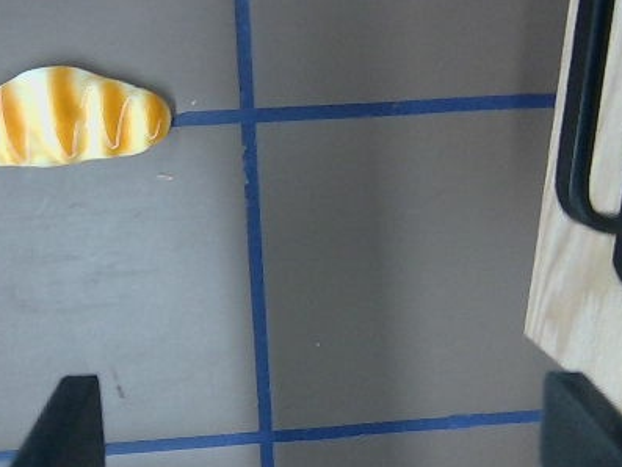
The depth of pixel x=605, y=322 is 31.0 centimetres.
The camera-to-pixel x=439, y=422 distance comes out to 56.3 centimetres.
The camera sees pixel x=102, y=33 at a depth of 46.0 centimetres.
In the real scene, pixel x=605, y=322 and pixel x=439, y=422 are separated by 27.6 centimetres, point to point.
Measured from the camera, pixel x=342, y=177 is 50.5 centimetres away.
